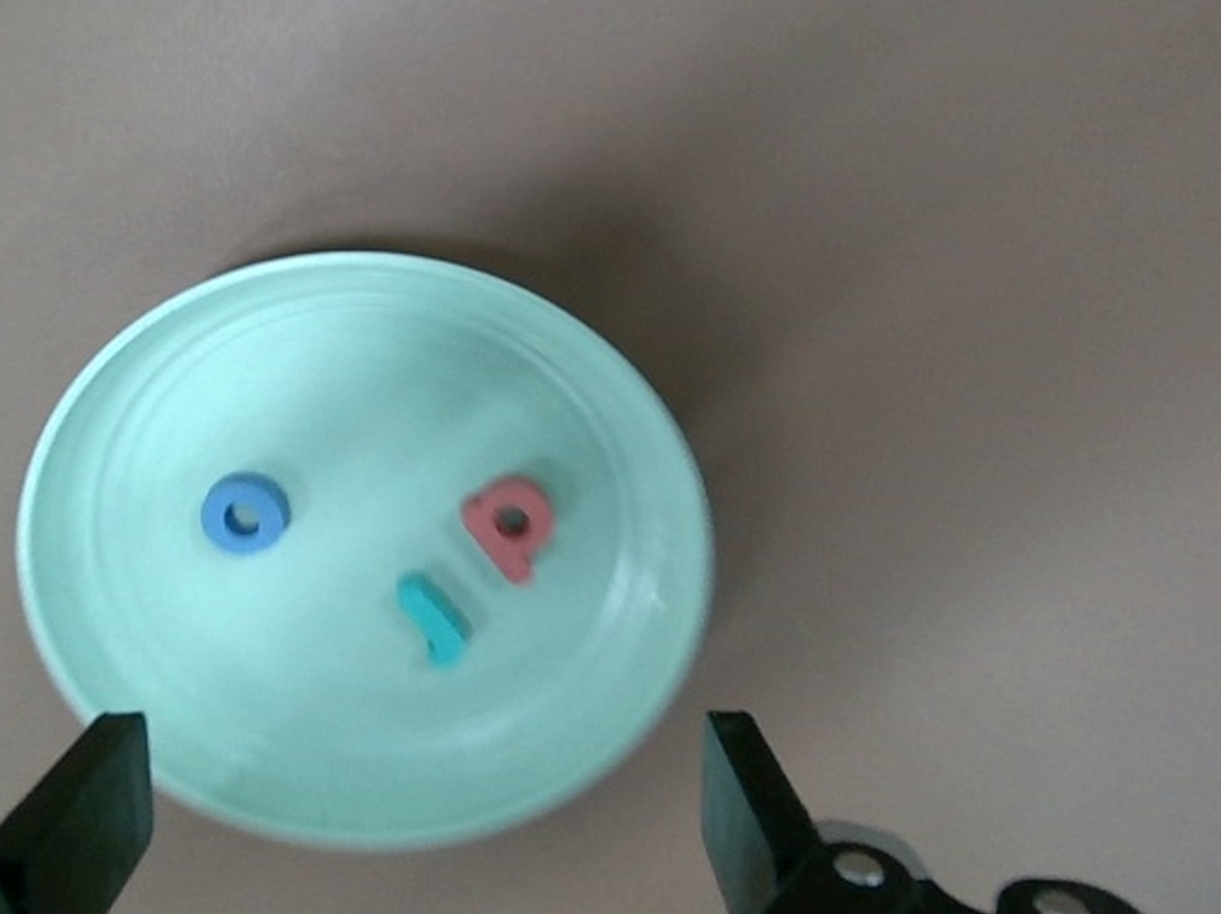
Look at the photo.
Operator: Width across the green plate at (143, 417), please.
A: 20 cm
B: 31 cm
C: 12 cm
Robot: A
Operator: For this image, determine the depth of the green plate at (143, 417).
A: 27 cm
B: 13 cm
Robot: A
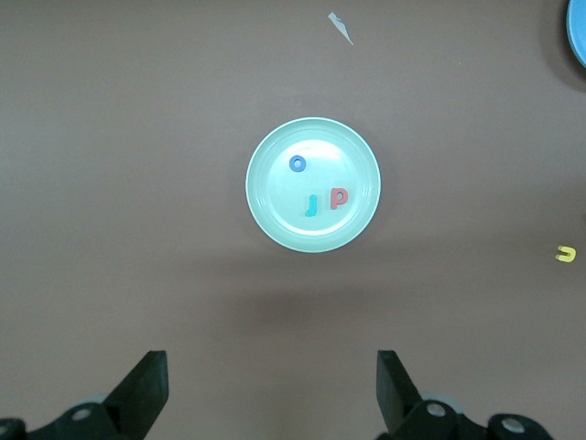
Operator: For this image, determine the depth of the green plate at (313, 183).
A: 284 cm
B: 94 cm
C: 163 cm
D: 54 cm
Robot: D
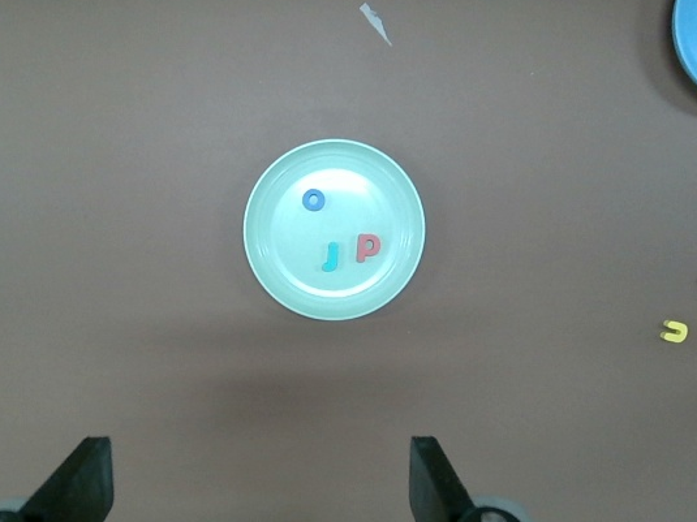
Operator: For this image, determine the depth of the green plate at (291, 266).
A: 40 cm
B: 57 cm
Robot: B
